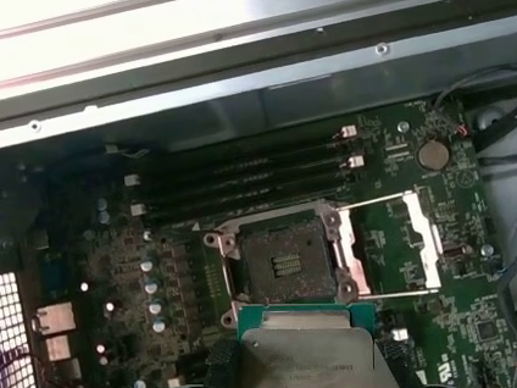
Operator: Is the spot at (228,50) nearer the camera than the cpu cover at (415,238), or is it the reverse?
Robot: The spot at (228,50)
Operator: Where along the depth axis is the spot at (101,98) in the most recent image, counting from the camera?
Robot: ~18.9 centimetres
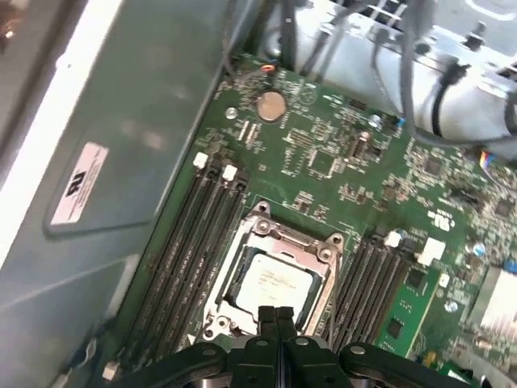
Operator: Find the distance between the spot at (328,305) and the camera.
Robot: ~22.0 centimetres
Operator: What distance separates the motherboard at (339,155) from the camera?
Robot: ~22.4 centimetres
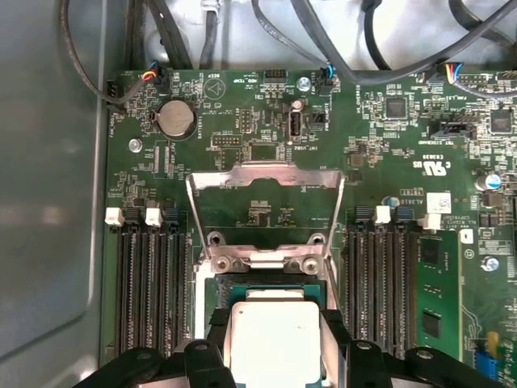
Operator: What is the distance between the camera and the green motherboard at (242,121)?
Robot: ~17.9 centimetres
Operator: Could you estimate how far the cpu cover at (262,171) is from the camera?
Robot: ~17.7 centimetres
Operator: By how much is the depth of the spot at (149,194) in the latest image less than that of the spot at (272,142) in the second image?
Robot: 4.6 centimetres
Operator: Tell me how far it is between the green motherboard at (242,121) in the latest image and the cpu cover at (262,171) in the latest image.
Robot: ~3.0 centimetres
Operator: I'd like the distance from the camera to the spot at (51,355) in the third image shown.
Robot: ~13.7 centimetres
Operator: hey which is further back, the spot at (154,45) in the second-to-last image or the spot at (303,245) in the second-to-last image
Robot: The spot at (303,245) in the second-to-last image
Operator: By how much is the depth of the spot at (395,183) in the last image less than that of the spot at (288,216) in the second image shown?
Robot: 4.7 centimetres
